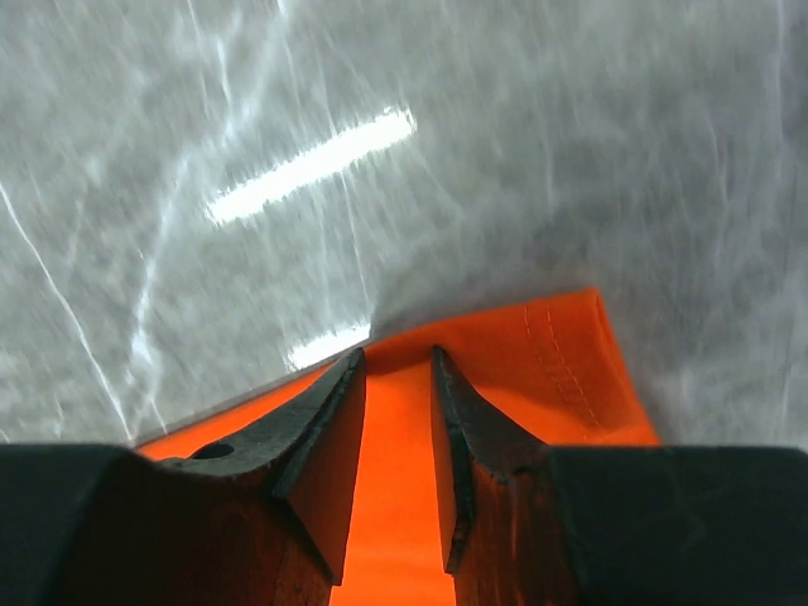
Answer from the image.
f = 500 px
From the viewpoint of this photo, the orange cloth @ (543, 359) is 5 inches away.
Relative to my fingers, the orange cloth @ (543, 359) is on my right.
